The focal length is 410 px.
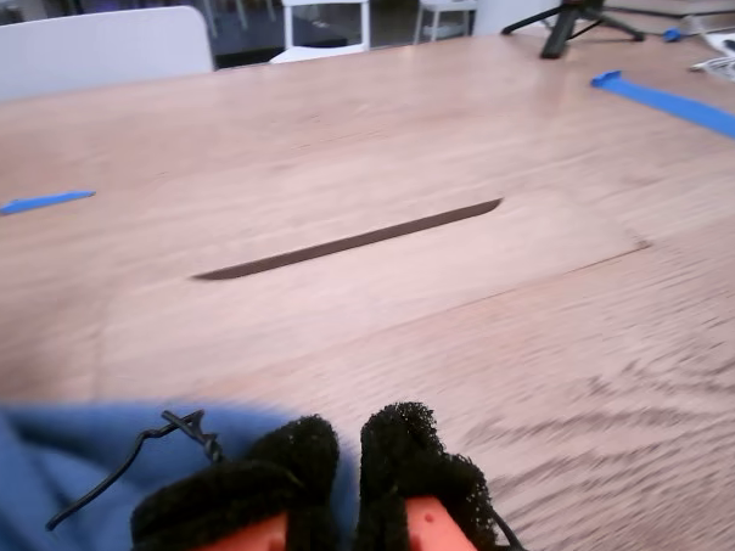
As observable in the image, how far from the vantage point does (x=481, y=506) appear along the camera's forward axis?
0.085m

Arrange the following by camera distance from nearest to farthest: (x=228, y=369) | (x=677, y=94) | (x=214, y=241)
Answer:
(x=228, y=369)
(x=214, y=241)
(x=677, y=94)

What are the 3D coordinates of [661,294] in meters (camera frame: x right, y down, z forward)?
(0.146, 0.010, 0.218)

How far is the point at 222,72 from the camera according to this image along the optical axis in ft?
1.987

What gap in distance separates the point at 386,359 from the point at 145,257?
16.2 cm

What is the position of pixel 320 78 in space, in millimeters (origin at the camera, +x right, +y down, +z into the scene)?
(-63, -263, 549)

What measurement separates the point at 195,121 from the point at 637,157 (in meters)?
0.412

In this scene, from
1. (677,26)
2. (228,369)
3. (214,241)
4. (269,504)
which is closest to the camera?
(269,504)

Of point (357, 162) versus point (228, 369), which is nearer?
point (228, 369)

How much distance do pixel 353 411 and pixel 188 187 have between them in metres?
0.233

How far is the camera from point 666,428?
0.530ft

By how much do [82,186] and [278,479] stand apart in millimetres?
337

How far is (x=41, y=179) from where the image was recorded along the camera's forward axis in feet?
1.085

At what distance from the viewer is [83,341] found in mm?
192

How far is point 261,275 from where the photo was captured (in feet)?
0.751

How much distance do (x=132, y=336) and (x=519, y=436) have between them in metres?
0.177

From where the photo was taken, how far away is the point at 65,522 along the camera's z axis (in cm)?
12.7

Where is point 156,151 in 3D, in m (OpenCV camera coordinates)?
(-0.196, -0.115, 0.371)

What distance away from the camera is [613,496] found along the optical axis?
14.3 centimetres

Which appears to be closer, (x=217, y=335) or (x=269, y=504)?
(x=269, y=504)

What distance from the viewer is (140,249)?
9.76 inches

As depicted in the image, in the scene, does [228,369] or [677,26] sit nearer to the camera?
[228,369]

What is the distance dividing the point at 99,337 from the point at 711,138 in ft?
1.549
